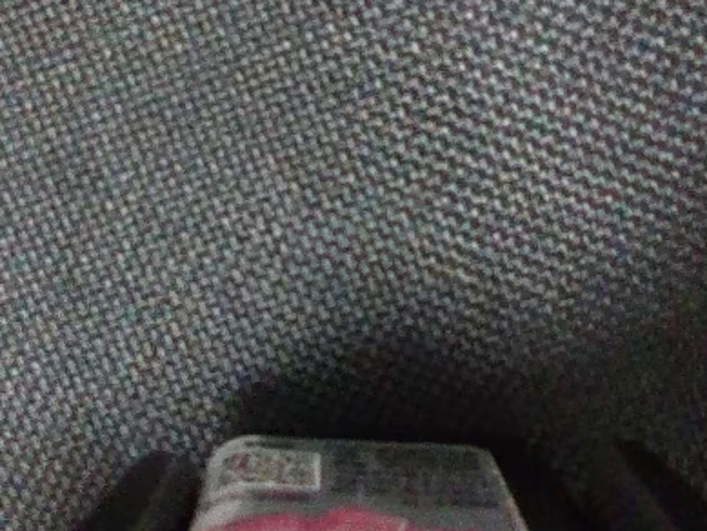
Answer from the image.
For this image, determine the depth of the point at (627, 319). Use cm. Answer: 13.2 cm or so.
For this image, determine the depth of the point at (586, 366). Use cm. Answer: 13.4 cm or so.
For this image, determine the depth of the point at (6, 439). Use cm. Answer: 14.1 cm or so.
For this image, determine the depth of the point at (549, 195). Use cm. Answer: 13.0 cm or so.
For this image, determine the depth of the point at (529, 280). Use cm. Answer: 13.2 cm or so.
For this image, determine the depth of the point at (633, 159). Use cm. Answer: 12.9 cm or so.
